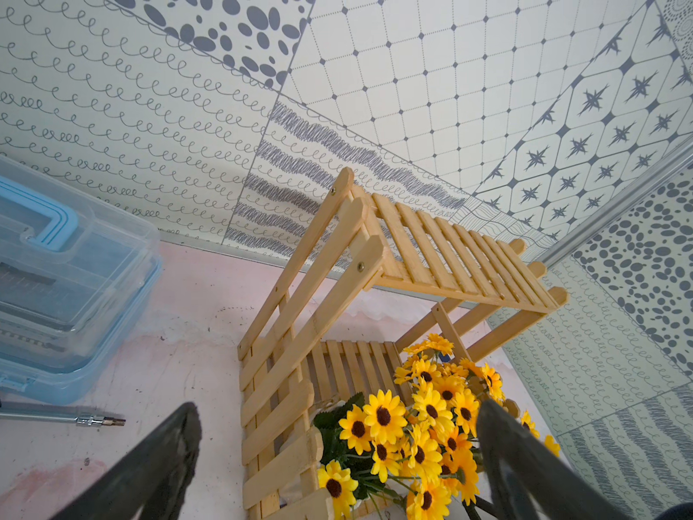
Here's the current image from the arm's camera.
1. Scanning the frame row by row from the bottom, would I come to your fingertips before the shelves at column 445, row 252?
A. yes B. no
A.
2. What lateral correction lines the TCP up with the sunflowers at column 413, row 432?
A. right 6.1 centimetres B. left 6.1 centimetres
A.
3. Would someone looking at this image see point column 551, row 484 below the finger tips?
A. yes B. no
A.
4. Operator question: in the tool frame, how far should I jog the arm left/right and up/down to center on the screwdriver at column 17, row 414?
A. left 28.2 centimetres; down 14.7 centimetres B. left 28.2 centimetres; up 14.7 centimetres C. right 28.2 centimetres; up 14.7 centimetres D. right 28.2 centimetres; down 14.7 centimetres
A.
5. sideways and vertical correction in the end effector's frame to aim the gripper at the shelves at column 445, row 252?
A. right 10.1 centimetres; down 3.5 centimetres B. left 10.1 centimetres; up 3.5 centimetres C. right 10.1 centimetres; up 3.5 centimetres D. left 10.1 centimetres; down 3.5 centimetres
A.
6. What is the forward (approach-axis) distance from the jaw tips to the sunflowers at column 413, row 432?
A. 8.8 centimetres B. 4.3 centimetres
A.
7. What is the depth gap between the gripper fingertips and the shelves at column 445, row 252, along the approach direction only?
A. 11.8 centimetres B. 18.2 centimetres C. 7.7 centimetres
B.
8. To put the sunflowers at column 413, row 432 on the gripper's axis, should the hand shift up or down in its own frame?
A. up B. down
B.
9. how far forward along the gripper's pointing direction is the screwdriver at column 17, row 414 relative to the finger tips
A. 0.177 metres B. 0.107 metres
B.
